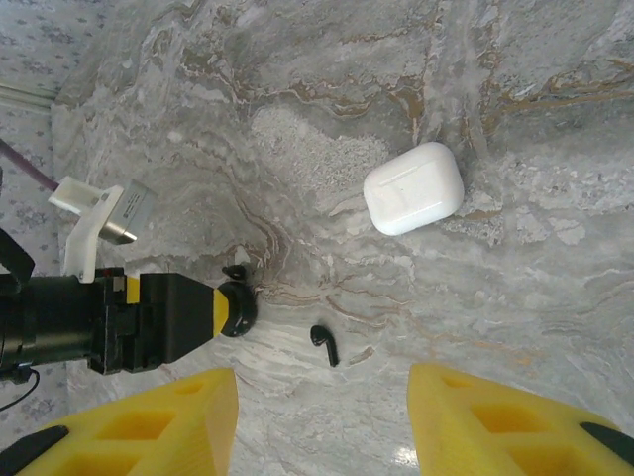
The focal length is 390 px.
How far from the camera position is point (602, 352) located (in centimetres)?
17.9

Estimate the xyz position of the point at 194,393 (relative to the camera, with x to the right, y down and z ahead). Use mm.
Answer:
(-25, 31, 77)

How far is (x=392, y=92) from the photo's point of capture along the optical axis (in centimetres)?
25.4

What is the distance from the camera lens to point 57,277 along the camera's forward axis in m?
0.243

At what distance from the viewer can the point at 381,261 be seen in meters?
0.258

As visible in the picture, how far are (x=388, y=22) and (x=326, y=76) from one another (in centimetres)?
5.8

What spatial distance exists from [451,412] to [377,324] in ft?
0.641

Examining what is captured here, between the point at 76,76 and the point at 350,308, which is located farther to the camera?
the point at 76,76

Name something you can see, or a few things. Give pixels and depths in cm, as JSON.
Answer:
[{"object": "closed white charging case", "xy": [413, 187], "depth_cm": 22.1}]

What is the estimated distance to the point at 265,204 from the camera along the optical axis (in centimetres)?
33.4

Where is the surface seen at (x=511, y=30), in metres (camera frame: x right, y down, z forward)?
(0.104, -0.112, 0.206)

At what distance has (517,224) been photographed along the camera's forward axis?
204mm

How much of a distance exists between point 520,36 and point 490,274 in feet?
0.420

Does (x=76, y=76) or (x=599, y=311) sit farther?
(x=76, y=76)

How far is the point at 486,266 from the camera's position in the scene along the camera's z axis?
0.701 feet

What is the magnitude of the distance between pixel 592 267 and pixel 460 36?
0.482 feet

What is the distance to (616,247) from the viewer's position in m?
0.176

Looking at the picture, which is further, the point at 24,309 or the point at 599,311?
the point at 24,309
